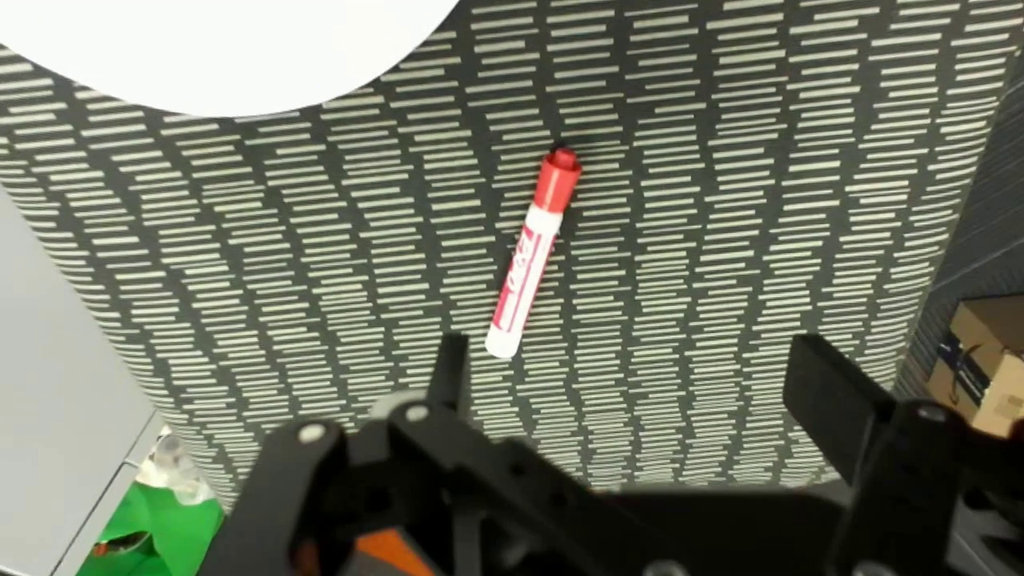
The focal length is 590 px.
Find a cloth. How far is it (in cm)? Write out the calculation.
Position in the image: (679, 280)
Edges: (55, 261), (952, 232)
Span in the image = sqrt((952 - 55)^2 + (261 - 232)^2) = 897 px
True span: about 46.5 cm
Depth = focal length * true span / span in the image = 590 * 46.5 / 897 = 30.6 cm
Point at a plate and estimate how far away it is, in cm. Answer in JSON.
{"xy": [200, 56], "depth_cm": 23.9}
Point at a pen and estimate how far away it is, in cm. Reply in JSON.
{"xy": [533, 249], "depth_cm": 28.2}
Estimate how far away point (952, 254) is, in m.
0.988
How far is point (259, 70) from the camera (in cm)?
24.3
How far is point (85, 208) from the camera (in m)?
0.283
